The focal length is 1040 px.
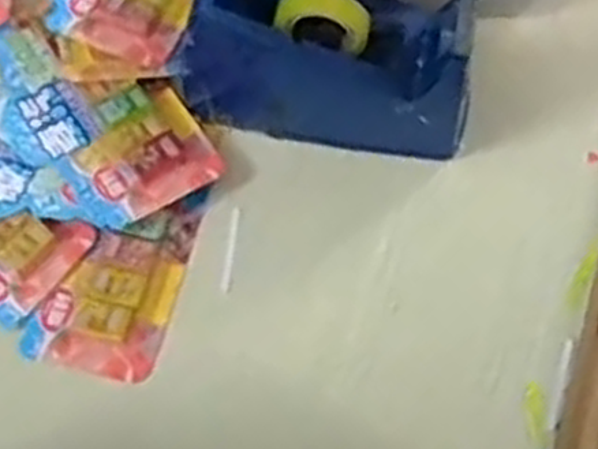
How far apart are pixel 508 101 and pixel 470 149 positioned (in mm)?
33

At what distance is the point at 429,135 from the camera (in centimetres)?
48.8

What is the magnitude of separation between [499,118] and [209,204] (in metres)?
0.15

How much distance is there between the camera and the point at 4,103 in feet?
1.73

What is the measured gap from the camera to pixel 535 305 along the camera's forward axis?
1.576ft

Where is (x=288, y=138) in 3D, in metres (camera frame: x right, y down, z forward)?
(-0.005, -0.043, 0.515)

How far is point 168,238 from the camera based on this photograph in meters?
0.50

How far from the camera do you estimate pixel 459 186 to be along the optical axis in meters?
0.51

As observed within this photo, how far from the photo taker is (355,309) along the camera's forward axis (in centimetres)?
48.9

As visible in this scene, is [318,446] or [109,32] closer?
[318,446]

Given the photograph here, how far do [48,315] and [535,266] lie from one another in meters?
0.23

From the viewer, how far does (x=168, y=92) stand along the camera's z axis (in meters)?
0.53

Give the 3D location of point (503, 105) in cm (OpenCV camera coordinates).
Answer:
(10.3, -6.0, 51.7)

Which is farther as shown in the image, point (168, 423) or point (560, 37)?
point (560, 37)

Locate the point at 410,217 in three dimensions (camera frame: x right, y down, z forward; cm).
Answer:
(5.5, -0.3, 50.5)

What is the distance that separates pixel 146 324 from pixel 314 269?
0.270ft

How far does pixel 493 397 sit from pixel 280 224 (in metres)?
0.13

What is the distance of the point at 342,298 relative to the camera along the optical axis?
1.612 ft

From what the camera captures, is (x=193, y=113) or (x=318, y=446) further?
(x=193, y=113)

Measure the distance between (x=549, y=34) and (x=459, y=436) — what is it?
0.22 m

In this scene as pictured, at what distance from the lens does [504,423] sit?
46.0 centimetres
